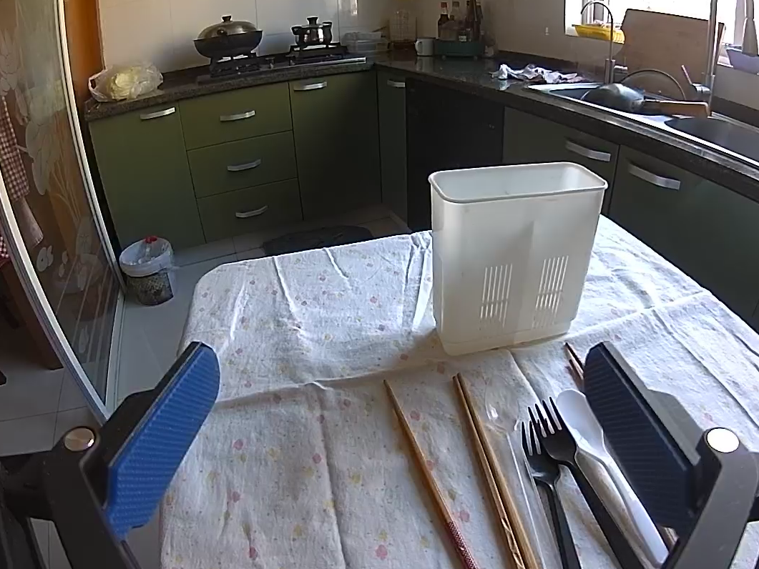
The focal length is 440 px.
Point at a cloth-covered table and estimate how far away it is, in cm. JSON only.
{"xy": [297, 487], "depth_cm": 27.1}
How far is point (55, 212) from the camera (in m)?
1.053
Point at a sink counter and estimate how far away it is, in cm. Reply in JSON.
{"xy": [740, 144], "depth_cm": 90.2}
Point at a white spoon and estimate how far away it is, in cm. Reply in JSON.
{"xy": [601, 465], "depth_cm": 27.3}
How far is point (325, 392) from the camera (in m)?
0.355
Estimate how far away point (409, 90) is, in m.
1.658
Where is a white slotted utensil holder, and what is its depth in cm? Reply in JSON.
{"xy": [515, 254], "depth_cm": 34.9}
